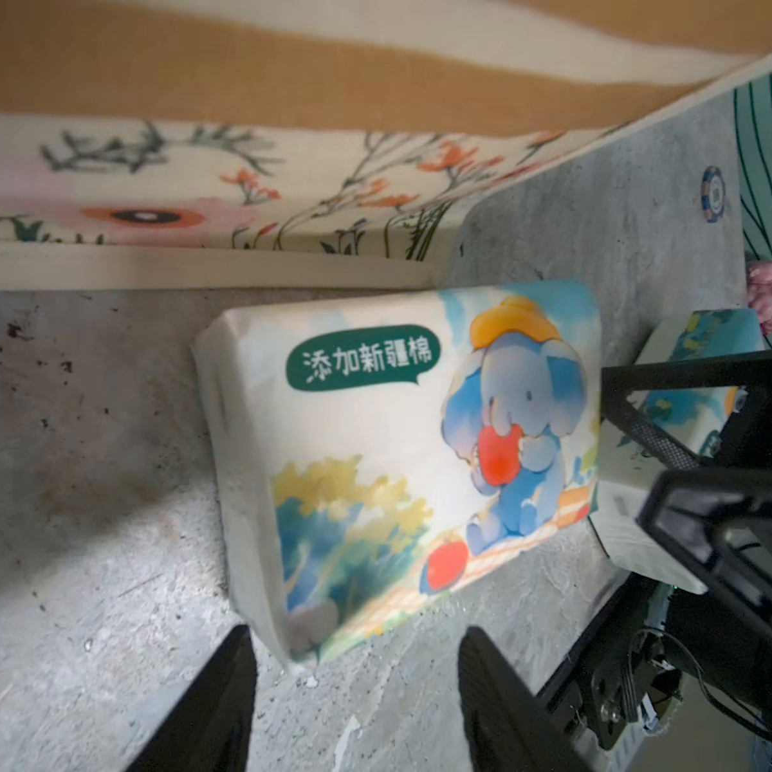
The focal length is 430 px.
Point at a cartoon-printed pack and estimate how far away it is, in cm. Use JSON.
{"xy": [404, 416], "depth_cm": 11.8}
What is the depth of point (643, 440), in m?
0.191
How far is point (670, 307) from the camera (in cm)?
32.8
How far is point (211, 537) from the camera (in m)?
0.147
